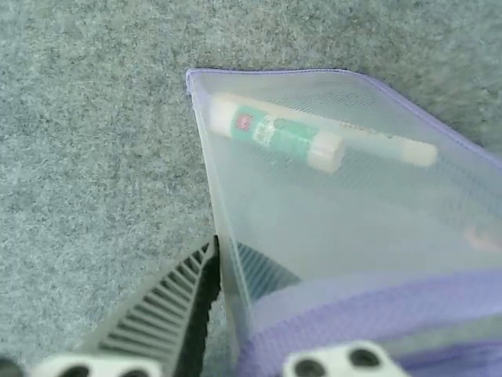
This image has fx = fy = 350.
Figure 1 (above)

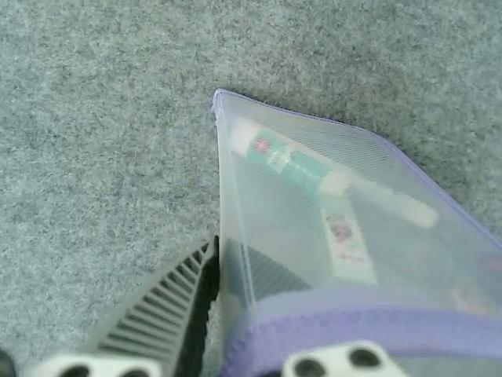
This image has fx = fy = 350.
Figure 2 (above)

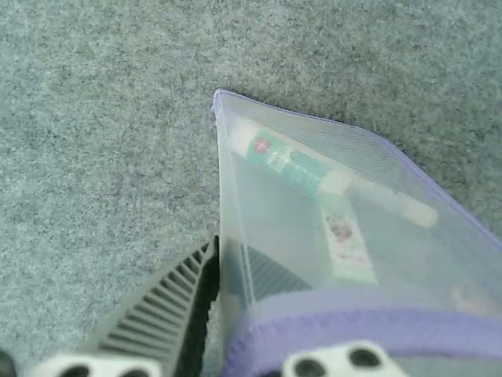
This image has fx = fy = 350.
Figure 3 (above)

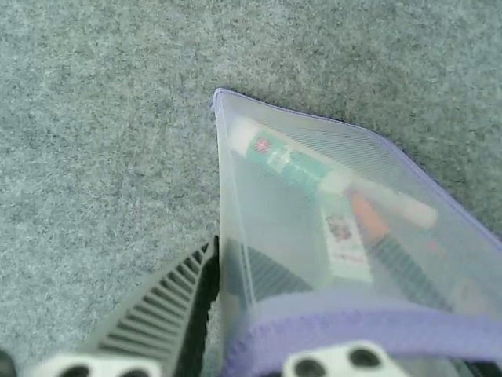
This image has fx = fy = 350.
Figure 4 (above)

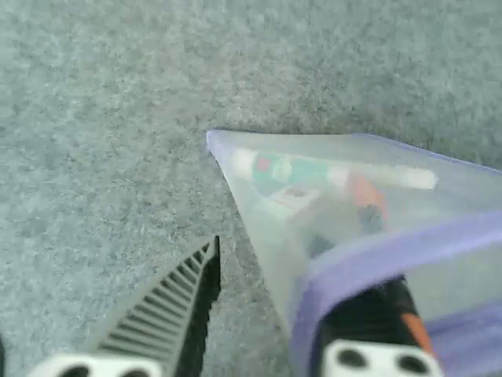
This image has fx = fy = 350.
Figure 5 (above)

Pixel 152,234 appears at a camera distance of 0.273 m.
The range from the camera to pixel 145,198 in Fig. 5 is 0.273 m.
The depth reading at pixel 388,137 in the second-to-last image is 0.274 m.
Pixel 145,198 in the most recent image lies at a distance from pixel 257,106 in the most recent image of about 0.114 m.
